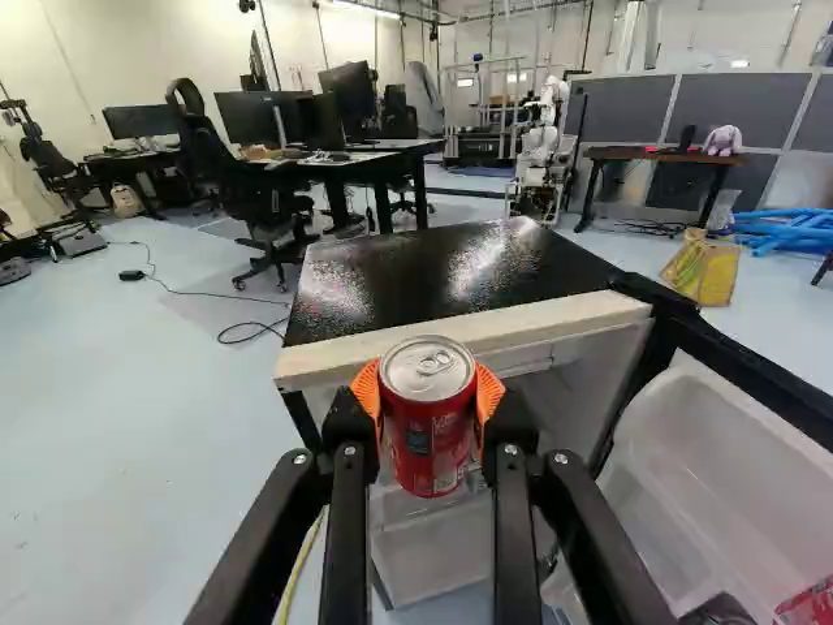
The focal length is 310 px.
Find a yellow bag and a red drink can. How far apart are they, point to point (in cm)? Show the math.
Yellow bag: pixel (700, 272), depth ≈ 179.6 cm
Red drink can: pixel (426, 371), depth ≈ 16.0 cm
Offset across the image ≈ 162.1 cm
Depth offset = 179.6 − 16.0 = 163.6 cm
Distance = √(offset across the image² + depth offset²) = √(162.1² + 163.6²) = 230.3 cm
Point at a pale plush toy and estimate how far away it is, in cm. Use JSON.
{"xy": [724, 142], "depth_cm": 211.7}
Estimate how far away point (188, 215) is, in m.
4.20
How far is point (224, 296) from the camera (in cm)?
217.8
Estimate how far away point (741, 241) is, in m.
2.46
